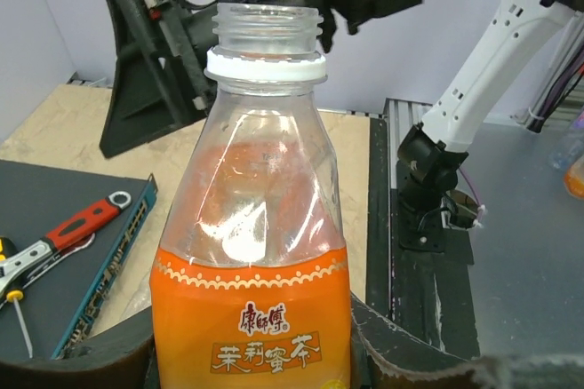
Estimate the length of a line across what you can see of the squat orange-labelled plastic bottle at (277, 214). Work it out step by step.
Actual size: about 4.1 cm
Edge pixels: (169, 214), (340, 214)
Size in the image = 340 - 169 = 171 px
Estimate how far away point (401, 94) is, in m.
0.830
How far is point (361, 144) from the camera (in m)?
0.760
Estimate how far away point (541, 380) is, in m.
0.034
